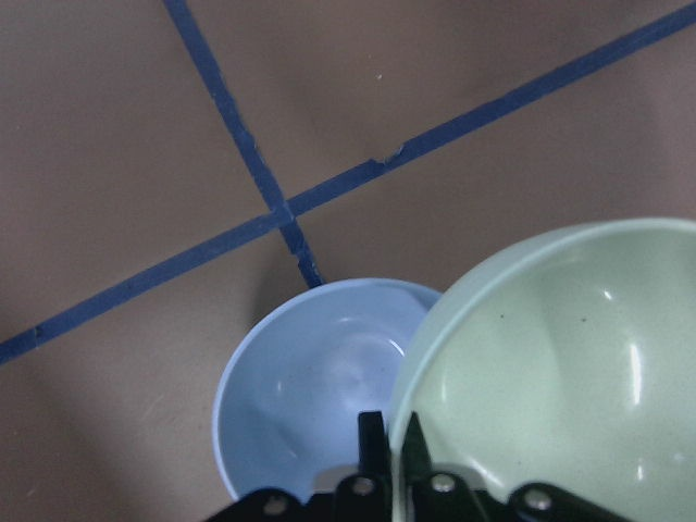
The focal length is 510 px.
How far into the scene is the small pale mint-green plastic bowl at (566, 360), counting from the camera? 17.9 cm
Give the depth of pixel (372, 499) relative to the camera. 10.8 cm
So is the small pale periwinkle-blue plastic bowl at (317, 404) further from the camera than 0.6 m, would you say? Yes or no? No
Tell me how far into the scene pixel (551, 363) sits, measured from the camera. 17.9 cm
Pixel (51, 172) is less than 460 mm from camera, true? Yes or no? Yes
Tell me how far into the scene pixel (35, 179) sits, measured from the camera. 24.4 cm
